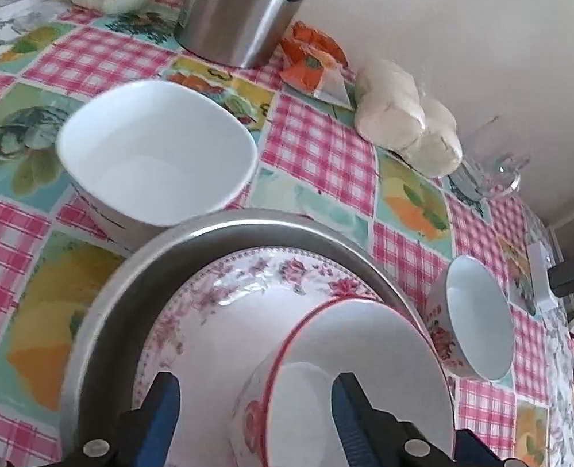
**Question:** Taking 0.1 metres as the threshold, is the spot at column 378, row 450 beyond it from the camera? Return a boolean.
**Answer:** false

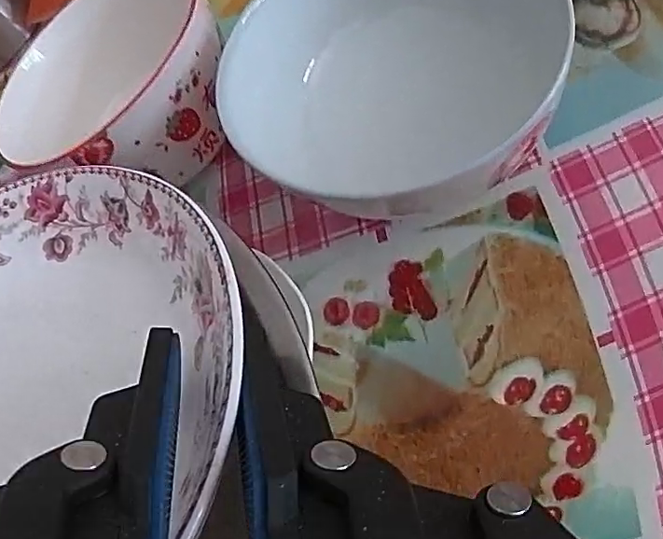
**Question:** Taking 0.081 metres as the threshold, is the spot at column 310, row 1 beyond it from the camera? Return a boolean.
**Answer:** true

